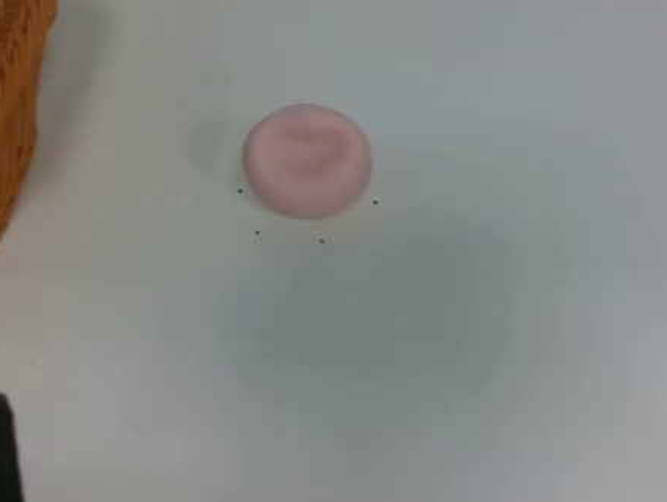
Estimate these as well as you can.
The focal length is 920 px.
camera-to-peach seen at 307,158 distance: 48.6 cm
the surface at 29,242 camera distance: 48.9 cm
the surface at 391,228 vs the surface at 397,50 farther: the surface at 397,50
Euclidean distance the peach seen at 307,158 to the surface at 186,266: 8.5 cm
distance camera to the surface at 259,107: 55.1 cm
